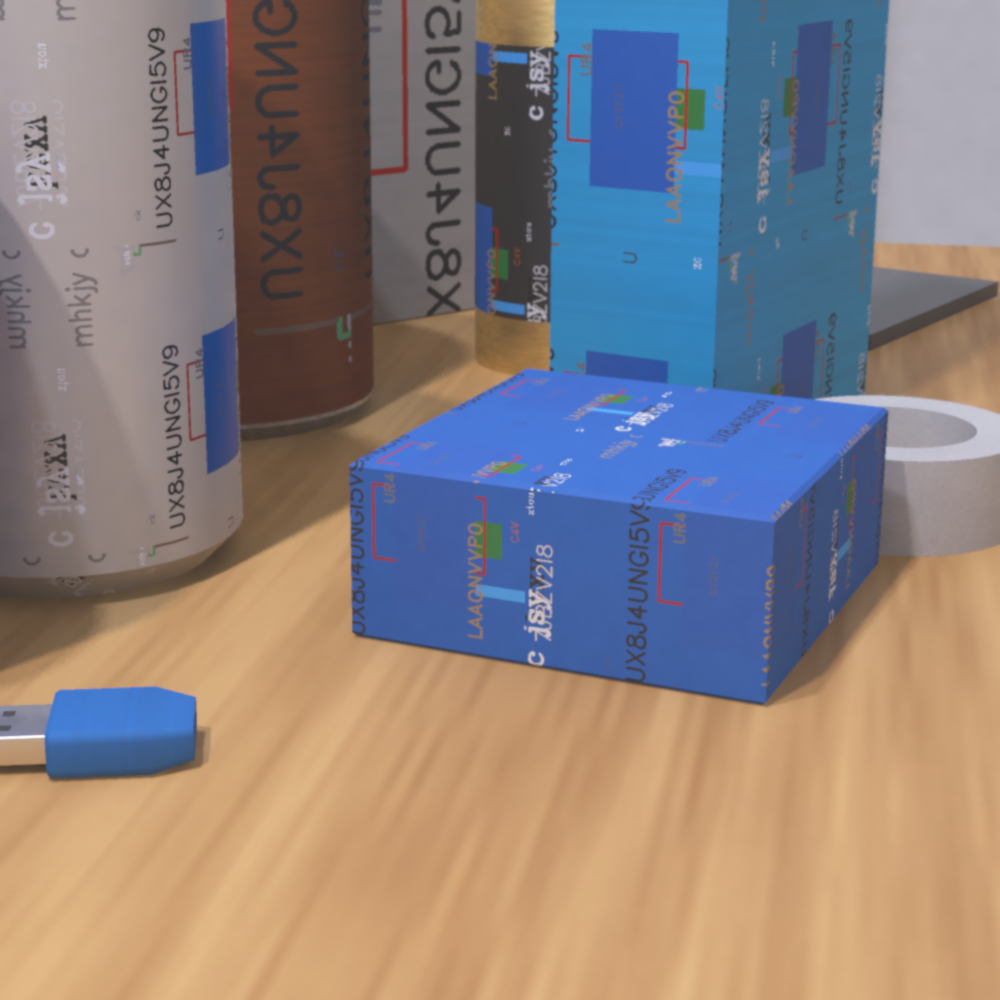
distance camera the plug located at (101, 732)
28.4cm.
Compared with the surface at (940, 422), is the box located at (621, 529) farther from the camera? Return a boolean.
False
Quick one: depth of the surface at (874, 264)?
67.8cm.
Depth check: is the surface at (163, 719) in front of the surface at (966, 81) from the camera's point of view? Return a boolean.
True
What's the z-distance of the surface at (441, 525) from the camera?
32.7cm.
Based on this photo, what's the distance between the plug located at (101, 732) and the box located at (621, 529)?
8.7cm.
